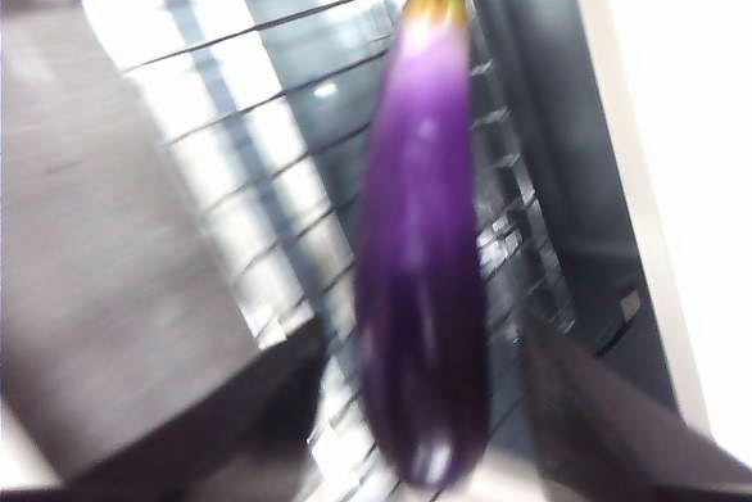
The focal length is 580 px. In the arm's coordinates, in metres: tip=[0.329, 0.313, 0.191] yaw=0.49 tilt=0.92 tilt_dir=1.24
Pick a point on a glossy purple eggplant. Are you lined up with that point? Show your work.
Glossy purple eggplant: pixel (420, 290)
Going straight down, the gripper lands at: (142, 318)
Offset right in the picture: about 0.041 m
Offset up in the picture: about 0.010 m
Picture right, in the arm's axes = (cos(yaw), sin(yaw)) = (cos(0.49), sin(0.49)) = (0.882, 0.471)
Picture up, in the arm's axes = (-sin(yaw), cos(yaw)) = (-0.471, 0.882)
Move = offset right * picture right + offset up * picture up = 0.041 * (0.882, 0.471) + 0.010 * (-0.471, 0.882) = (0.031, 0.028) m
Goal = tip + move = (0.329, 0.313) + (0.031, 0.028) = (0.360, 0.341) m
Distance to move = sqrt(0.031^2 + 0.028^2) = 0.042 m
Lined up (within 0.02 m)? 0.042 >= 0.02, so no
